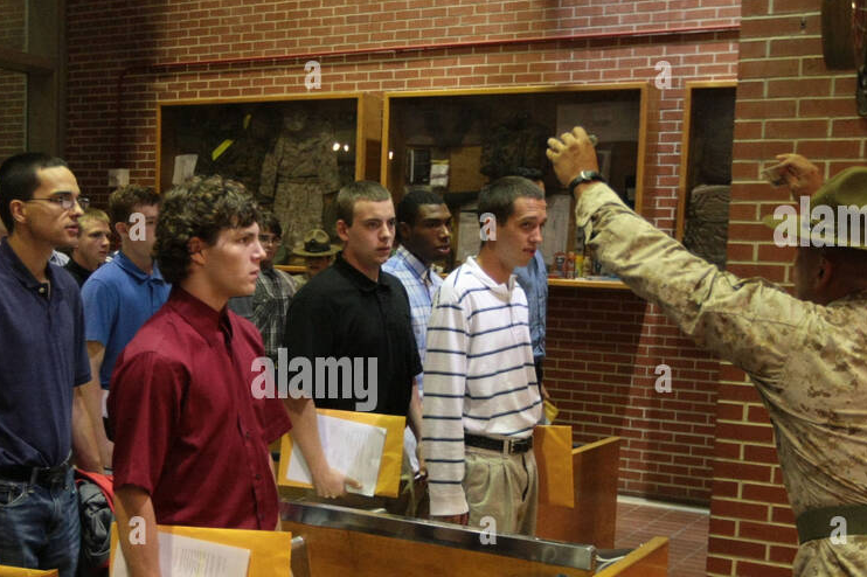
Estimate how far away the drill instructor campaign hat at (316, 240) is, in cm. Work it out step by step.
Endpoints: (300, 248), (338, 248)
Actual size ≈ 21.9 cm
Size in pixels = 338 - 300 = 38 px
Focal length ≈ 1260 px
Distance = focal length · actual size / size in pixels = 1260 · 21.9 / 38 = 726.2 cm
